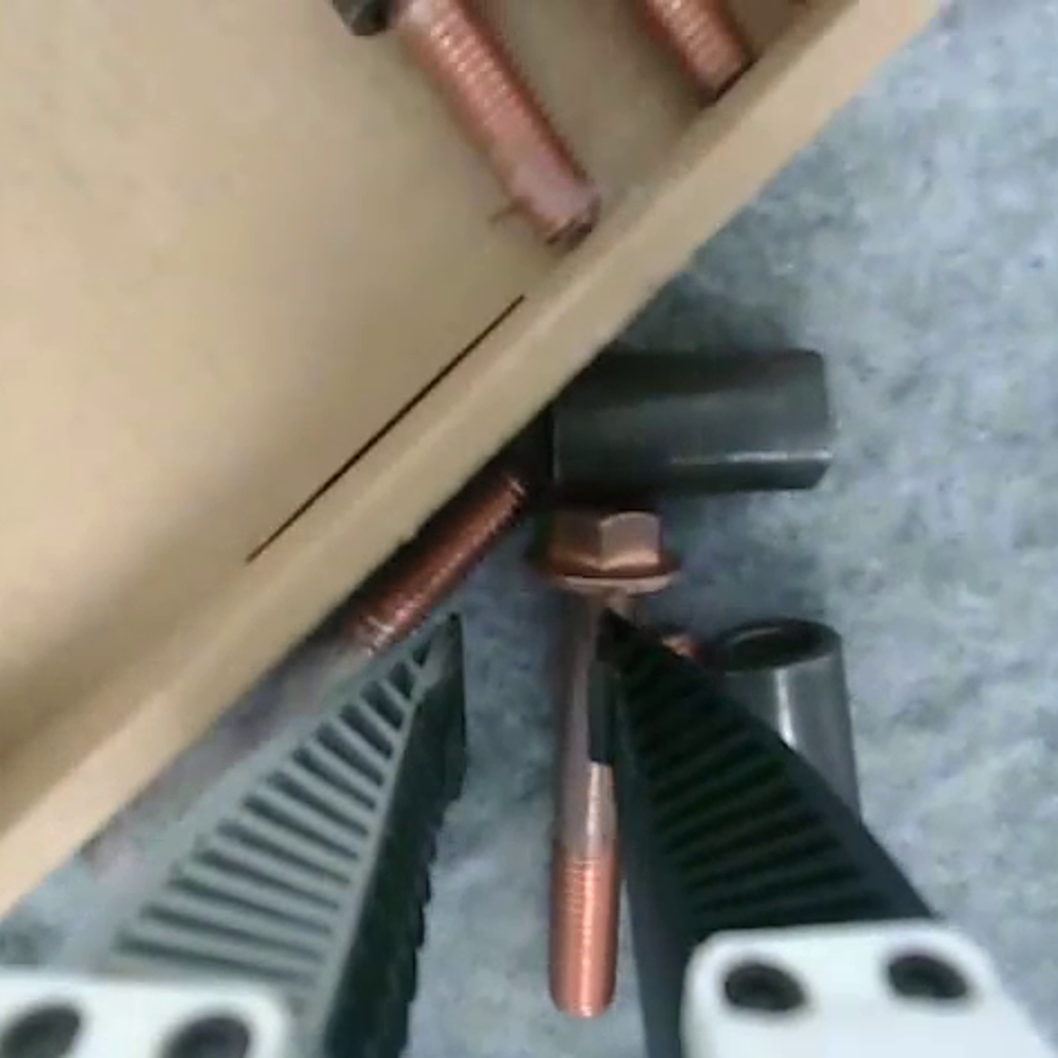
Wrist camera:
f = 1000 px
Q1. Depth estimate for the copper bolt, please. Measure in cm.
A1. 14.0 centimeters

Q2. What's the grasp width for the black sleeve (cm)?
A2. 1.8 centimeters

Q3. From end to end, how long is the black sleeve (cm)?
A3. 3.6 centimeters

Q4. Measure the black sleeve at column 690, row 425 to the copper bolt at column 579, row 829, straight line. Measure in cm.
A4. 5.8 centimeters

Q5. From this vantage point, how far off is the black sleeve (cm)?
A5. 12.3 centimeters

